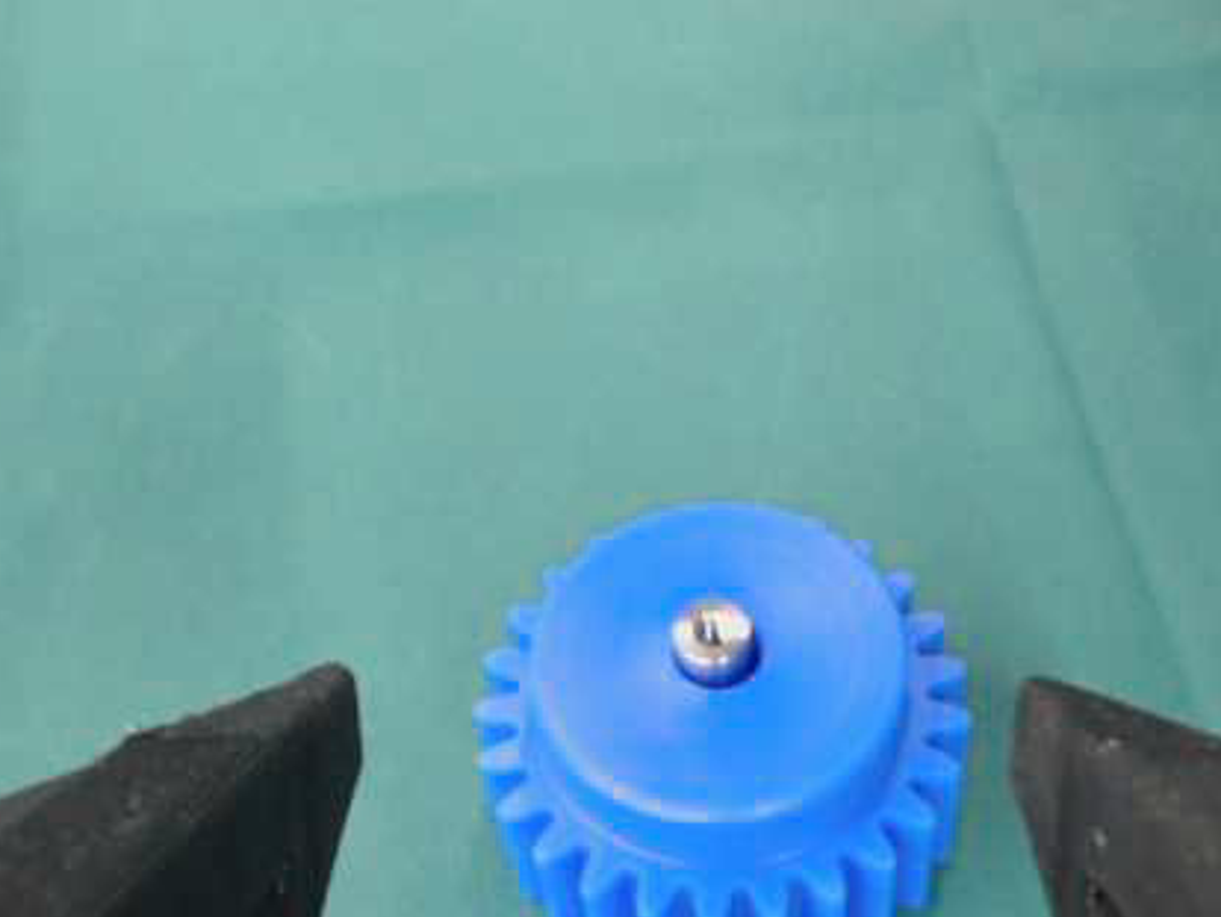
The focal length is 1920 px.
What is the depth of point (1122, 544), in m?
0.35
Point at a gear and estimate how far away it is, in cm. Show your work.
Position in the image: (724, 720)
Edges: (475, 716), (960, 785)
Size in the image = √((960 − 475)² + (785 − 716)²) = 490 px
Physical size ≈ 7.7 cm
Distance = focal length × physical size ÷ size in the image = 1920 × 7.7 ÷ 490 = 30.2 cm
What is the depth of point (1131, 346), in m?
0.38
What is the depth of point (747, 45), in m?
0.44
